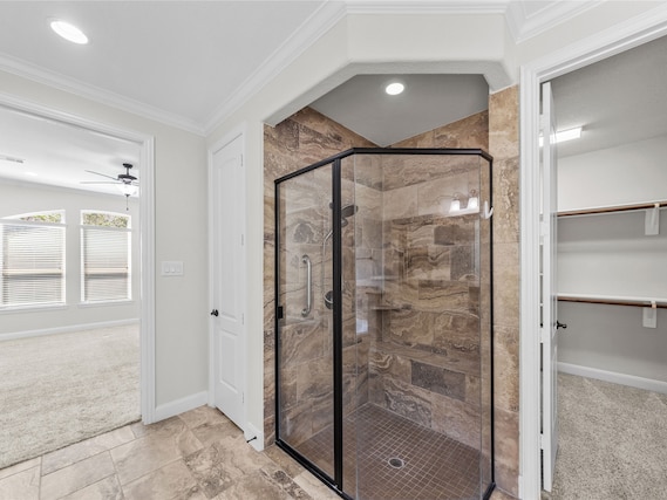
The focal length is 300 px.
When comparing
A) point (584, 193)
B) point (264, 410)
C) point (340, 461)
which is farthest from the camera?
point (584, 193)

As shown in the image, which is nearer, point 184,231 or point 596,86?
point 596,86

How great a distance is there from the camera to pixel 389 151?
5.79 ft

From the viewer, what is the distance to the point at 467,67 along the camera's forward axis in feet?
4.91

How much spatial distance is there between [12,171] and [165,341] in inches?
169

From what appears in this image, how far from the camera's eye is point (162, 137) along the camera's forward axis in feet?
8.46

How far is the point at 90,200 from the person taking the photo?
19.3 feet

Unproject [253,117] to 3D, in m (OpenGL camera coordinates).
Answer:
(-0.58, 0.97, -2.23)

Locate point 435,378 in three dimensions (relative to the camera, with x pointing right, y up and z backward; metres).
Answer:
(0.79, -1.00, -2.35)

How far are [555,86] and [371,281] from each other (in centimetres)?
182

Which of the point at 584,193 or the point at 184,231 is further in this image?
the point at 584,193

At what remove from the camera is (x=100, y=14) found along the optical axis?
1557mm

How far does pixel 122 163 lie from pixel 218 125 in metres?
2.35

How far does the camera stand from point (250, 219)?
2267 mm

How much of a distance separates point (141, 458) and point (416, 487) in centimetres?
180

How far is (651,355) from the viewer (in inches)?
118

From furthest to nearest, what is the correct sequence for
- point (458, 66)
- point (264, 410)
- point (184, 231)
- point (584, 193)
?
point (584, 193), point (184, 231), point (264, 410), point (458, 66)

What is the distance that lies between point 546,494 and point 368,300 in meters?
1.45

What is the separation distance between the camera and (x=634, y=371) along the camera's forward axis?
3081 millimetres

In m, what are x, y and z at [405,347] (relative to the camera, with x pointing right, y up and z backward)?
(0.58, -0.79, -2.45)

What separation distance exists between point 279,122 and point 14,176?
521cm

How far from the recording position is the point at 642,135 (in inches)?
112

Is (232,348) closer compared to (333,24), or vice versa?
(333,24)
